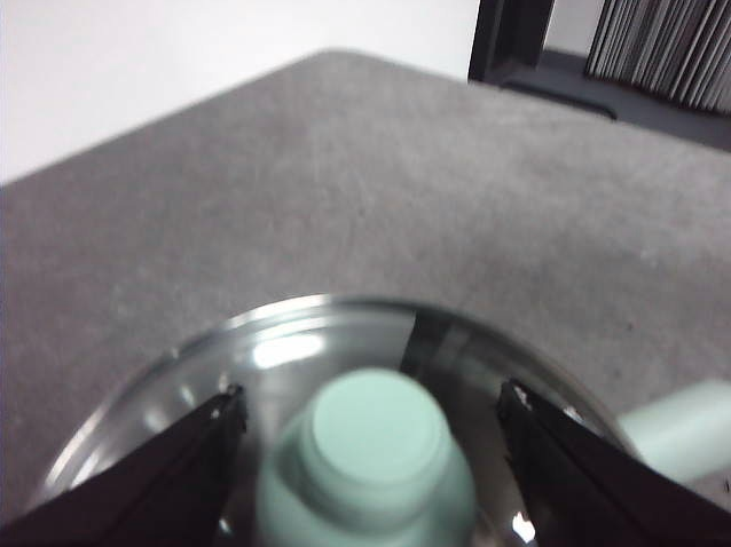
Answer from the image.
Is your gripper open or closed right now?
Your gripper is open, with its two dark fingers apart.

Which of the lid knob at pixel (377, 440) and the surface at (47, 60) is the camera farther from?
surface at (47, 60)

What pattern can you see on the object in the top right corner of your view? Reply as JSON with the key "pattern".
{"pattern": "stripes"}

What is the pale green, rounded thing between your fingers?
It looks like the knob of a pot lid.

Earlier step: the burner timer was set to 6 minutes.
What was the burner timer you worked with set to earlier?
6 minutes

